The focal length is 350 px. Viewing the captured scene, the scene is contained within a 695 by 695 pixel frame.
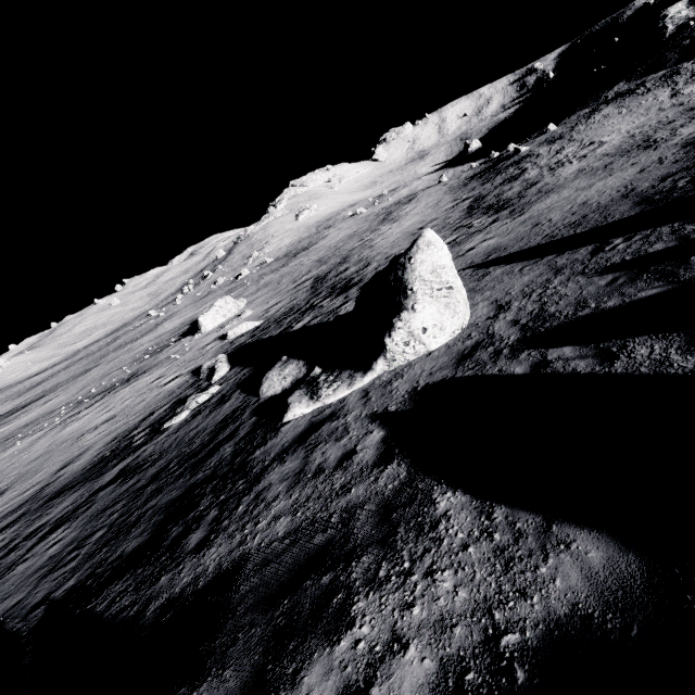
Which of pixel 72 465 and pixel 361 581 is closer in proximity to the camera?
pixel 361 581

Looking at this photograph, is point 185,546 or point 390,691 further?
point 185,546

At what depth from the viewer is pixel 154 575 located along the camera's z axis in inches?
270

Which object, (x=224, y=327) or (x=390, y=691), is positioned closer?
(x=390, y=691)

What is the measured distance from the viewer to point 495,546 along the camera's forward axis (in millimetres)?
3963

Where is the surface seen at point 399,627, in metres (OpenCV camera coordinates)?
(0.53, 2.88, 3.58)

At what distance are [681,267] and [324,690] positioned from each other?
30.6ft

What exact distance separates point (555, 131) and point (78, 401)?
62.4m

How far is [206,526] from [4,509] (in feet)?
53.5

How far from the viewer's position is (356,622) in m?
3.79

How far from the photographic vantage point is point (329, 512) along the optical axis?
5.91 m

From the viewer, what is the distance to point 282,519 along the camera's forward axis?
6.34 meters

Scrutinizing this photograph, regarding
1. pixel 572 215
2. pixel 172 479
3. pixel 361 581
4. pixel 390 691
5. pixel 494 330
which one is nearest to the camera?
pixel 390 691

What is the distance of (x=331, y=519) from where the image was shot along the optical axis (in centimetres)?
571

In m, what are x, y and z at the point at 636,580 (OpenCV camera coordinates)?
(2.56, 2.06, 3.07)

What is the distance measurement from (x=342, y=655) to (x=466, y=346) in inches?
266

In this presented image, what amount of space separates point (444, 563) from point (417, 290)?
702 centimetres

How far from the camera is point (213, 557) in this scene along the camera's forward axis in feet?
21.0

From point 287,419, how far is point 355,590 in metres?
6.26

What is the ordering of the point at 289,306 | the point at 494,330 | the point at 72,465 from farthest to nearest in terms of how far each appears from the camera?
the point at 289,306, the point at 72,465, the point at 494,330

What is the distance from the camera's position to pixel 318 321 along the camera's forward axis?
19531mm

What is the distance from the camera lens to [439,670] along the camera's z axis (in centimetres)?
312

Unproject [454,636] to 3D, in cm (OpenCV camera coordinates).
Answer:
(102, 276, 331)
